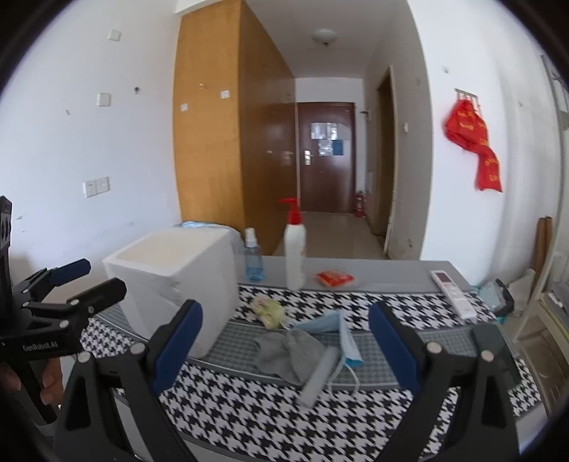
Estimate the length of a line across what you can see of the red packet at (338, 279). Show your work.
True span ≈ 8.5 cm
Edges: (317, 279), (354, 279)
Span in the image = 354 − 317 = 37 px
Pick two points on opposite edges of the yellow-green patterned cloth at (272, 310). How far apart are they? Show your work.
True span ≈ 4.7 cm
Edges: (260, 321), (280, 303)
Span in the image = √((280 − 260)² + (321 − 303)²) = 27 px
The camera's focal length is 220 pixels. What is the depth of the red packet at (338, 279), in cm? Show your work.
Distance from the camera = focal length × true span / span in the image = 220 × 8.5 / 37 = 50.5 cm
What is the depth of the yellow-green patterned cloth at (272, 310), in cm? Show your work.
Distance from the camera = focal length × true span / span in the image = 220 × 4.7 / 27 = 38.3 cm
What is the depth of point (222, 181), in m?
1.487
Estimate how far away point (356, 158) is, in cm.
347.5
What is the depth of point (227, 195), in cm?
152.3
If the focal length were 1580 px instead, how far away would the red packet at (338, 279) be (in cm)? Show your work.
Distance from the camera = focal length × true span / span in the image = 1580 × 8.5 / 37 = 363.0 cm
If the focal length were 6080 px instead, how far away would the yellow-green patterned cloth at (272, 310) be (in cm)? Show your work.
Distance from the camera = focal length × true span / span in the image = 6080 × 4.7 / 27 = 1058.4 cm
